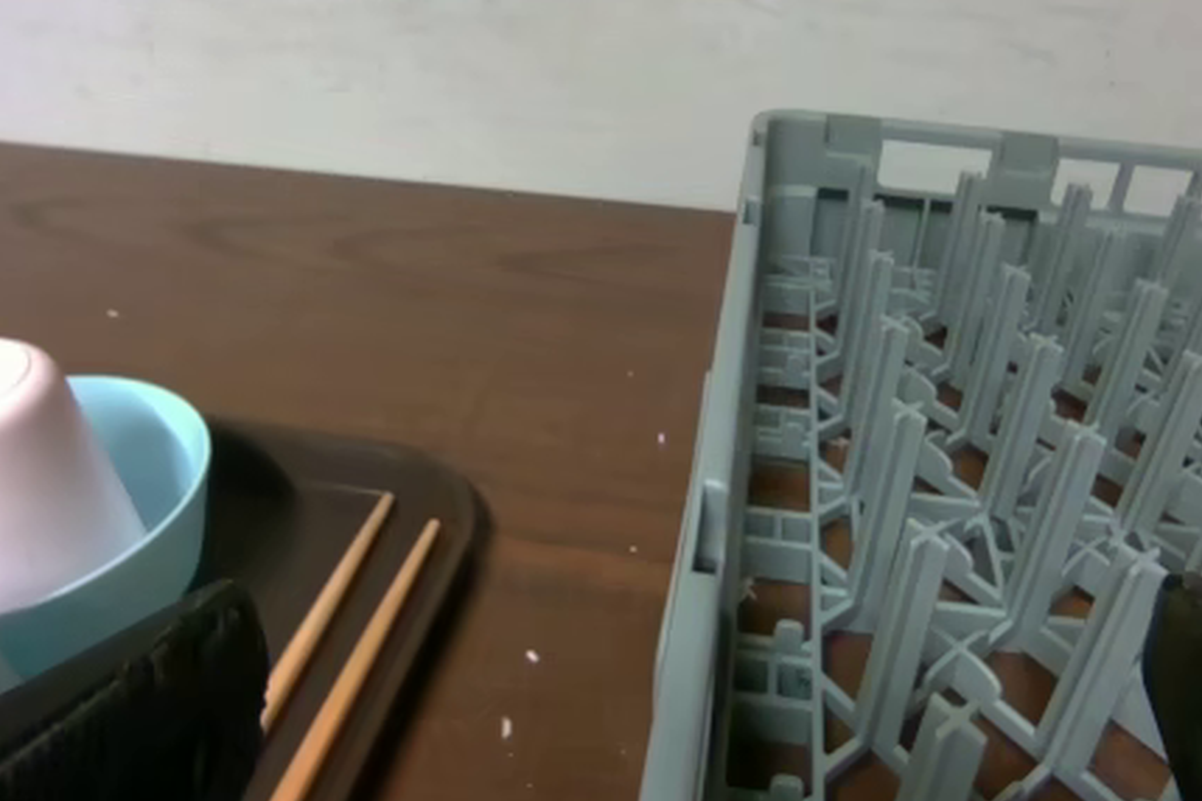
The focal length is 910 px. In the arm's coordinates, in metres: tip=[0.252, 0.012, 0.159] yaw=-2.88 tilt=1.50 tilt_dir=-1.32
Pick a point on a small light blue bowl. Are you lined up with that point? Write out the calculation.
Small light blue bowl: pixel (147, 424)
Where the gripper would land if it went straight down: below the picture
Error right in the picture ≈ -0.184 m
Error up in the picture ≈ 0.194 m
Picture right, in the arm's axes = (cos(yaw), sin(yaw)) = (cos(-2.88), sin(-2.88)) = (-0.966, -0.259)
Picture up, in the arm's axes = (-sin(yaw), cos(yaw)) = (0.259, -0.966)
Move = error right × picture right + error up × picture up = -0.184 × (-0.966, -0.259) + 0.194 × (0.259, -0.966) = (0.228, -0.140) m
Target = tip + move = (0.252, 0.012) + (0.228, -0.140) = (0.480, -0.128) m
Length of the move = √(0.228² + (-0.140)²) = 0.268 m
Lined up (within 0.02 m)? 0.268 ≥ 0.02, so no
